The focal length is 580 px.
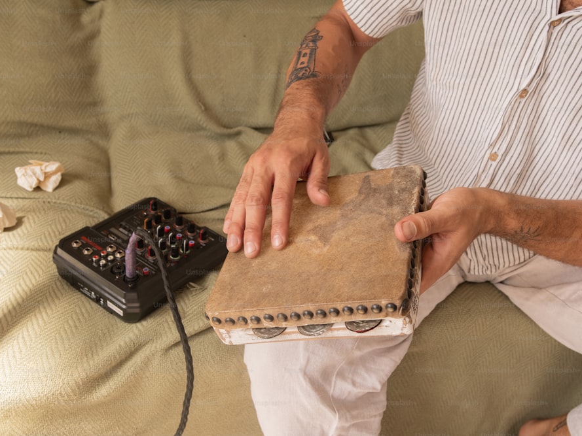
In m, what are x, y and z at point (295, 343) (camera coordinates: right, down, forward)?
(0.01, 0.21, 0.98)

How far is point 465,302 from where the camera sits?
3.89ft

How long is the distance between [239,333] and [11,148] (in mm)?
944

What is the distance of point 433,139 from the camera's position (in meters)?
1.20

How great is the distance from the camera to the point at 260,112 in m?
1.55

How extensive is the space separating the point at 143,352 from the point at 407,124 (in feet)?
2.47

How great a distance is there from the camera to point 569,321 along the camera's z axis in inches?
43.2

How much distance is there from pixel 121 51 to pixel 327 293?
1.04m

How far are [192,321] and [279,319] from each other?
0.40 meters

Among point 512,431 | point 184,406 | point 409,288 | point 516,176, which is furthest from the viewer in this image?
point 512,431

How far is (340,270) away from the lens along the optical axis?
79cm

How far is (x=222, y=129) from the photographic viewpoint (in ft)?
5.05

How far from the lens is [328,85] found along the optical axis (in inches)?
46.4

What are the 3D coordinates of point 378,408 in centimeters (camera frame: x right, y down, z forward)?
(15, 33, 102)

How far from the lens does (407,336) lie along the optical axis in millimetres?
1040

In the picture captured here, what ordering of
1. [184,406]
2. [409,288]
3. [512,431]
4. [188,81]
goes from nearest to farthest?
1. [409,288]
2. [184,406]
3. [512,431]
4. [188,81]

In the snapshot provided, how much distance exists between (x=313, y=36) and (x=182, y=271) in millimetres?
557

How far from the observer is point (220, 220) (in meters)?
1.36

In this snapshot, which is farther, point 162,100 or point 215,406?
point 162,100

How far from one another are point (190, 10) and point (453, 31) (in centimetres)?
72

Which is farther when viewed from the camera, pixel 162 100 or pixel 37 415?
pixel 162 100

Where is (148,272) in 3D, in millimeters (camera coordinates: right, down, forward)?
(-270, 103, 1118)

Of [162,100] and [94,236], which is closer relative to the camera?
[94,236]
